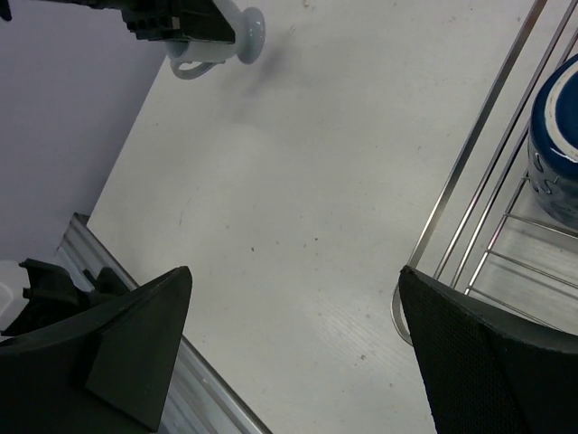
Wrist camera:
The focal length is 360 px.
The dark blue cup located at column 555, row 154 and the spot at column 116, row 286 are 55.9 cm apart.
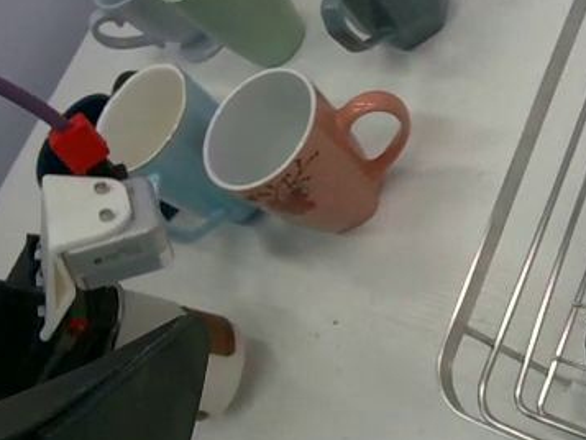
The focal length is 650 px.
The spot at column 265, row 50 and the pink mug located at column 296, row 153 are 20.9 cm apart.
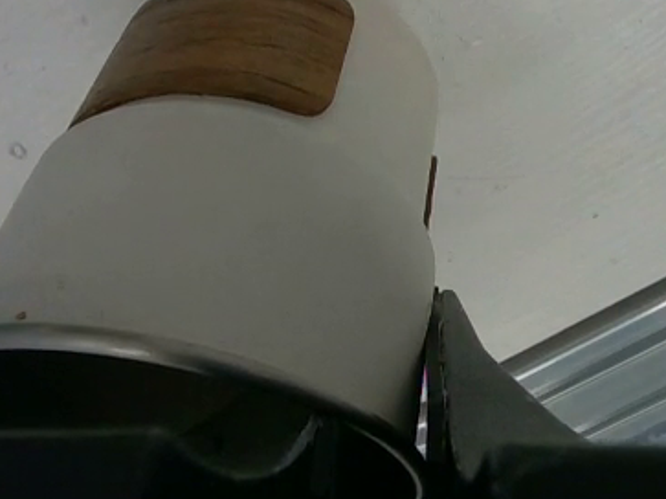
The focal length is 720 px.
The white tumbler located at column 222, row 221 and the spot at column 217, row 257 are 0.5 cm apart.
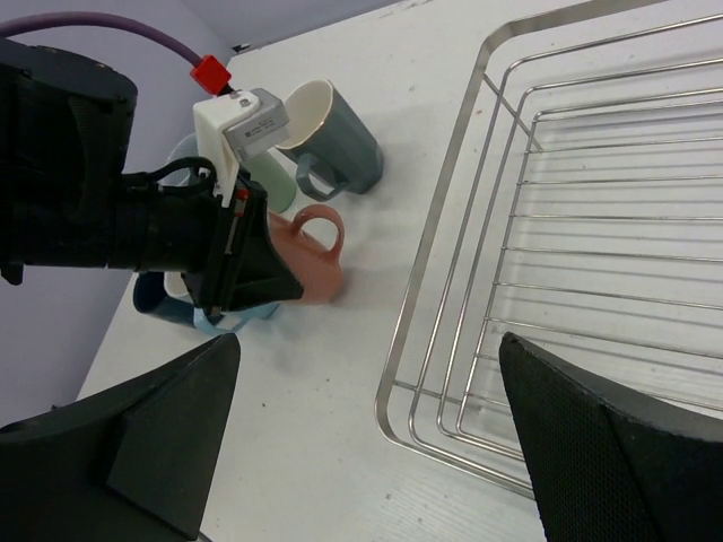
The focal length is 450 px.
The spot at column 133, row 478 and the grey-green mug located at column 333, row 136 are 38.2 cm apart.
